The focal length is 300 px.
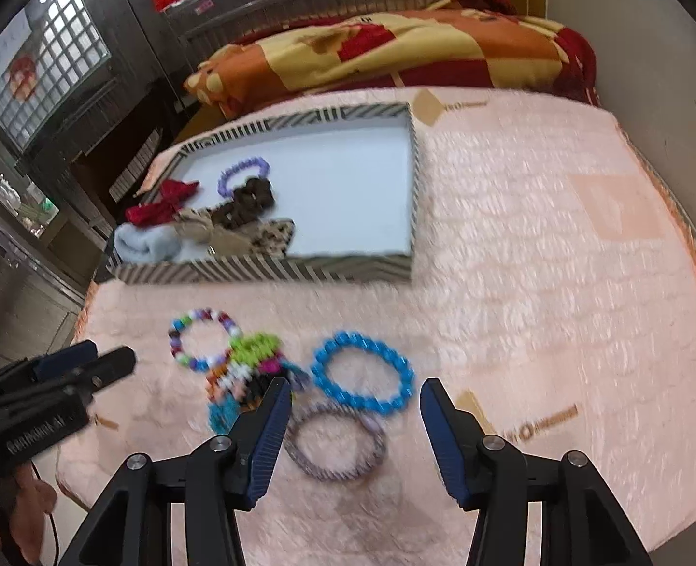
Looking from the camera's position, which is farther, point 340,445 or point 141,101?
point 141,101

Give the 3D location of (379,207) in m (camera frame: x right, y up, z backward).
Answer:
(0.028, 0.067, -0.258)

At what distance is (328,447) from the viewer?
16.6 cm

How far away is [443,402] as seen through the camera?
0.308ft

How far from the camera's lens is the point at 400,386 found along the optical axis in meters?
0.176

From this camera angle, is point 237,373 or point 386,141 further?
point 386,141

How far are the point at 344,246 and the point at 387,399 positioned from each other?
12.6cm

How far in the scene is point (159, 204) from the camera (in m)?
0.295

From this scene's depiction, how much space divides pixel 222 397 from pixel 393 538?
0.145 meters

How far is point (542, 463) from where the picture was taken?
0.062m

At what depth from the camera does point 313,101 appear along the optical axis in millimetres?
357

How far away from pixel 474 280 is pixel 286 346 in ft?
0.480

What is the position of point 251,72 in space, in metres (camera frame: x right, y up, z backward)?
(-0.135, 0.303, -0.331)

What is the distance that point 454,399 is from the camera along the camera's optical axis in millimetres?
168

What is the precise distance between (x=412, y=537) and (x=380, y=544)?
2.0 cm

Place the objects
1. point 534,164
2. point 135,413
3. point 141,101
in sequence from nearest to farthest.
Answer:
point 135,413
point 534,164
point 141,101

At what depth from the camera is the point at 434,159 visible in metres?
0.288
